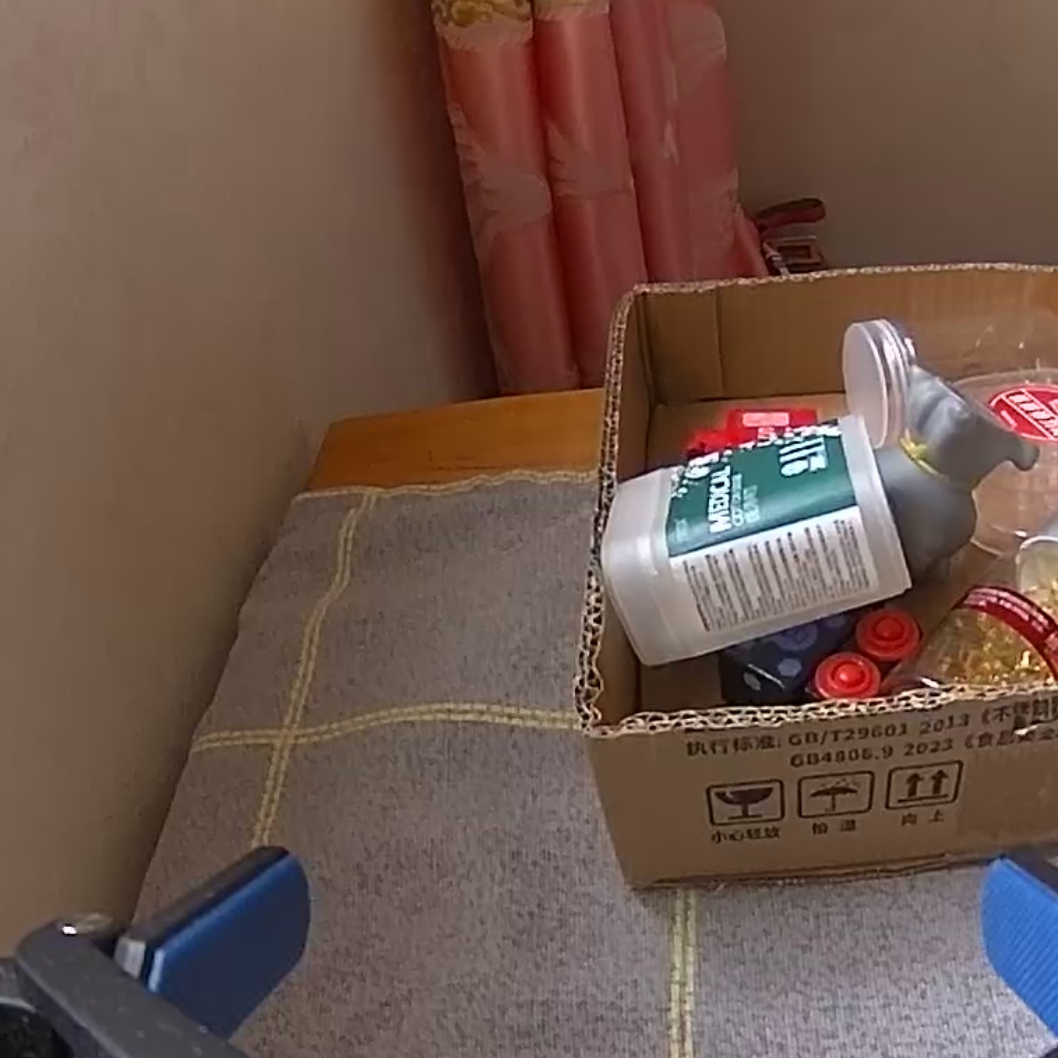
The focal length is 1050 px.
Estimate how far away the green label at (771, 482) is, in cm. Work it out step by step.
True span: about 5.4 cm
Opposite edges: (667, 512), (847, 461)
Span in the image = sqrt((847 - 667)^2 + (512 - 461)^2) = 187 px
Depth = focal length * true span / span in the image = 1050 * 5.4 / 187 = 30.3 cm
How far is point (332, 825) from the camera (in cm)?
33.1
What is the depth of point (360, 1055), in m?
0.273
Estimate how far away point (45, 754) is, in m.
0.299
